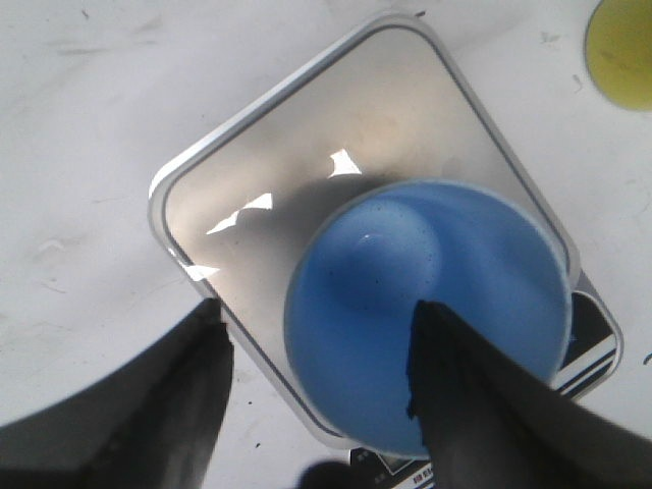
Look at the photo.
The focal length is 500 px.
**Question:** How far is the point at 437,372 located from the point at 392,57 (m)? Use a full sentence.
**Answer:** The point at 437,372 and the point at 392,57 sit about 0.139 metres from each other.

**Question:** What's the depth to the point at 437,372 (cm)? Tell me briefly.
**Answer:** The depth of the point at 437,372 is 10.8 centimetres.

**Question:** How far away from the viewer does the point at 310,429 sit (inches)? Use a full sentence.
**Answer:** The range from the camera to the point at 310,429 is 8.7 inches.

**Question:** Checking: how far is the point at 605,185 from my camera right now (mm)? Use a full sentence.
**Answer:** The range from the camera to the point at 605,185 is 253 millimetres.

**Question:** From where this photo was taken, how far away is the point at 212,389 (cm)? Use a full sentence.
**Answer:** In camera coordinates, the point at 212,389 has a depth of 10.7 centimetres.

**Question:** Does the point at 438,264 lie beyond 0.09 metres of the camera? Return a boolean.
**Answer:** True

